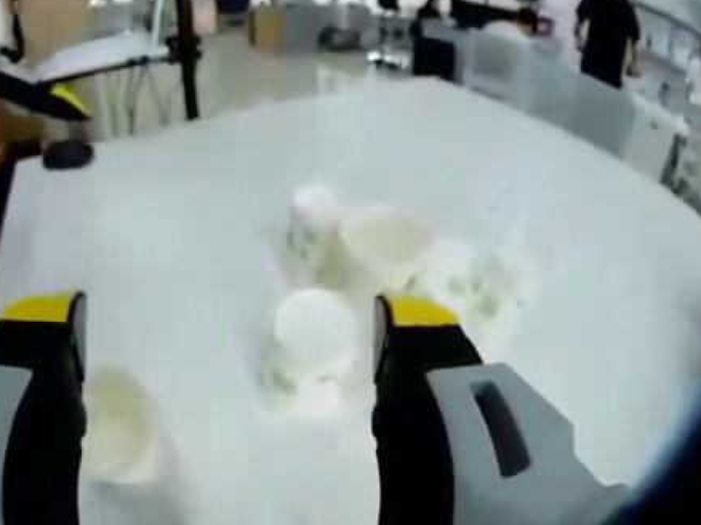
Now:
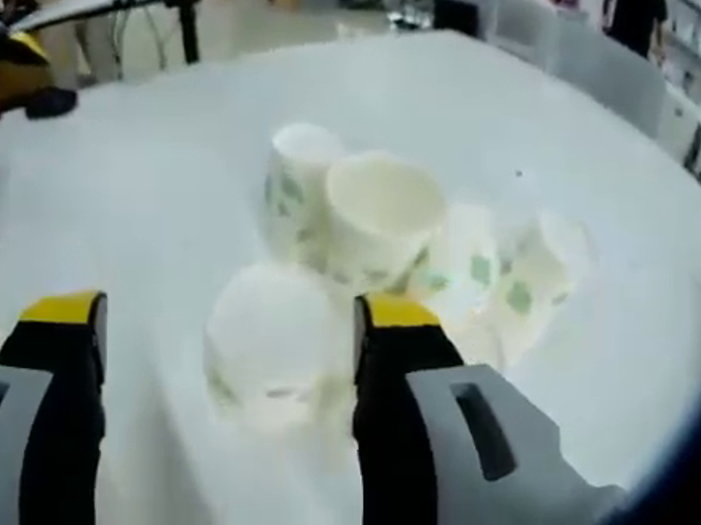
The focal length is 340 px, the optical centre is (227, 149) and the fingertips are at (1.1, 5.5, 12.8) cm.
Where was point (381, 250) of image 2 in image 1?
[386, 281]
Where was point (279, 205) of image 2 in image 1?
[300, 251]
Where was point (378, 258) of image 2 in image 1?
[384, 287]
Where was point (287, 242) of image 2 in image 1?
[305, 279]
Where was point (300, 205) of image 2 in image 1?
[316, 248]
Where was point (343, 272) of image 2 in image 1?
[354, 300]
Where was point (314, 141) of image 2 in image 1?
[326, 198]
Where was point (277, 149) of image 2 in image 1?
[297, 206]
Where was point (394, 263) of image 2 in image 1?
[396, 291]
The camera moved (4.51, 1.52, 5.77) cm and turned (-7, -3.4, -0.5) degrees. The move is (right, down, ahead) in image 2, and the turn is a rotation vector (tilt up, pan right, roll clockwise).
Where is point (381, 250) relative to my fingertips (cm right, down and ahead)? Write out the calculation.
Match in image 1: (386, 281)
Lens distortion: too large to triangulate
Depth by eye ≈ 15.7 cm
Right of the camera ≈ 8.0 cm
Down from the camera ≈ 5.2 cm
Offset = (right, down, depth) - fingertips = (8.0, 5.2, 15.7) - (1.1, 5.5, 12.8) = (6.9, -0.3, 2.9) cm
Between the fingers? no
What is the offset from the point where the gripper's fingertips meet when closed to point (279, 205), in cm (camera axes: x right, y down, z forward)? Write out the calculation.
Match in image 1: (300, 251)
Lens distortion: too large to triangulate
Depth by eye ≈ 22.6 cm
Right of the camera = (x - centre x) * depth / focal length = (279 - 227) * 22.6 / 340 = 3.5 cm
Down from the camera = (y - centre y) * depth / focal length = (205 - 149) * 22.6 / 340 = 3.7 cm
Offset = (right, down, depth) - fingertips = (3.5, 3.7, 22.6) - (1.1, 5.5, 12.8) = (2.4, -1.8, 9.8) cm
Between the fingers? no
